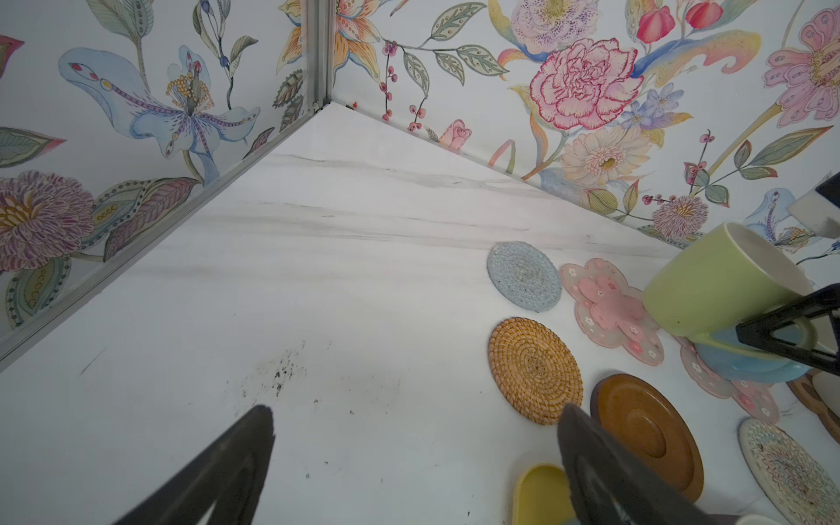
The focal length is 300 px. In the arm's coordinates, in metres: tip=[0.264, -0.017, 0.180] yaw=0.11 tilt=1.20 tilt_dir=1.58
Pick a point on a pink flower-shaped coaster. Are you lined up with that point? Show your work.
Pink flower-shaped coaster: at (609, 305)
Where the gripper would land if lowered straight down: (357, 488)
Gap right in the picture ≈ 0.321 m
Gap up in the picture ≈ 0.192 m
Picture right, in the arm's axes = (cos(yaw), sin(yaw)) = (cos(0.11), sin(0.11)) = (0.994, 0.110)
Picture up, in the arm's axes = (-sin(yaw), cos(yaw)) = (-0.110, 0.994)
Move = gap right · picture right + gap up · picture up = 0.321 · (0.994, 0.110) + 0.192 · (-0.110, 0.994) = (0.298, 0.226) m
New position = tip + move = (0.264, -0.017) + (0.298, 0.226) = (0.562, 0.209) m
Length of the move = √(0.298² + 0.226²) = 0.374 m
Lined up (within 0.02 m)? 0.374 ≥ 0.02, so no
